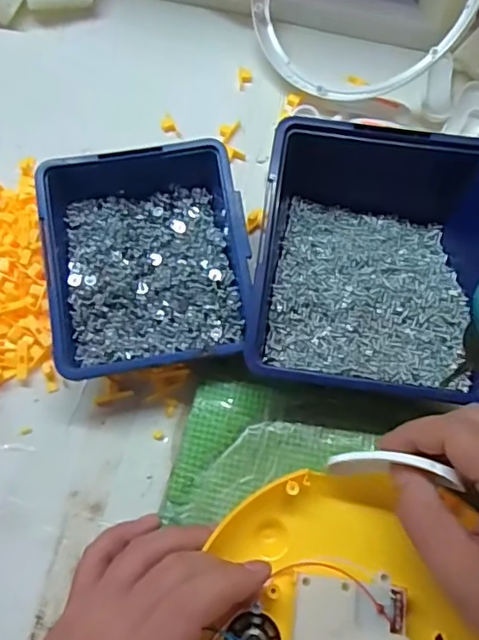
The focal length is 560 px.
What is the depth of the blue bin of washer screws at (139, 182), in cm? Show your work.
Opposite edges: (132, 149), (162, 367)
True size ≈ 14.1 cm
Apparent size = √((162 − 132)² + (367 − 149)²) = 220 px
Depth = focal length × true size ÷ apparent size = 560 × 14.1 ÷ 220 = 35.9 cm
